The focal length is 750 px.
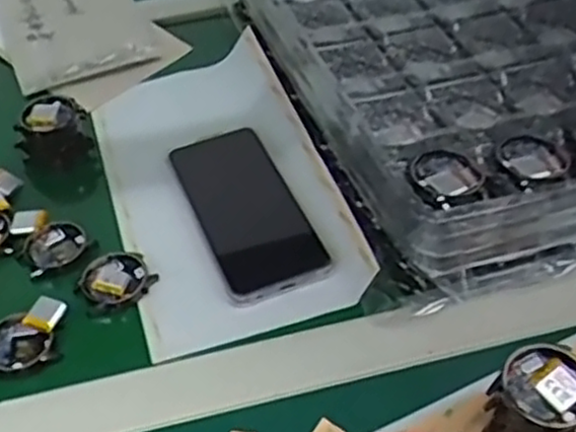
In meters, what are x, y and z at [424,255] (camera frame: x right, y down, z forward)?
(0.081, 0.023, 0.451)

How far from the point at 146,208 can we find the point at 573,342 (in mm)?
305

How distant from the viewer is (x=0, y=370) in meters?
0.465

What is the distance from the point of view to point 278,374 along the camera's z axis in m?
0.450

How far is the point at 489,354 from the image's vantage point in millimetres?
462

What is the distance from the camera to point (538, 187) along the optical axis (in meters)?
0.476

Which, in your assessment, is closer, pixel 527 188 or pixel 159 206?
pixel 527 188

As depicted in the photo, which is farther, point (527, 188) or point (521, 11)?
point (521, 11)

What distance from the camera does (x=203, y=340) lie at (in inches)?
18.97

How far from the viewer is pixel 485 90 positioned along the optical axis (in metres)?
0.564

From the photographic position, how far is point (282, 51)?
24.30 inches

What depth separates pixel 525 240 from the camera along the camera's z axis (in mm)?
467

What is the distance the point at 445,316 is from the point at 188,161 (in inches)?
9.26

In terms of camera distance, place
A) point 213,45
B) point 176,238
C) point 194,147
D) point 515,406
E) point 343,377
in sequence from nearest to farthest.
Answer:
1. point 515,406
2. point 343,377
3. point 176,238
4. point 194,147
5. point 213,45

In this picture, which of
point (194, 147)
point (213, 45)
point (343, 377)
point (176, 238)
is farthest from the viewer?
point (213, 45)

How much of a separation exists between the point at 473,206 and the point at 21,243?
0.314 m

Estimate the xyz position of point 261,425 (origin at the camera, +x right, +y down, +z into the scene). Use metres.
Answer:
(-0.015, 0.120, 0.431)

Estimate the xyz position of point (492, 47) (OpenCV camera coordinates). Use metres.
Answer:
(0.160, -0.132, 0.599)

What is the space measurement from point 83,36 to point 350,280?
39.2cm

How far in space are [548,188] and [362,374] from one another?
6.38 inches

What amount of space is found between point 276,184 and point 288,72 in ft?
0.335

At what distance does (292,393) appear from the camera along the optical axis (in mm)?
445
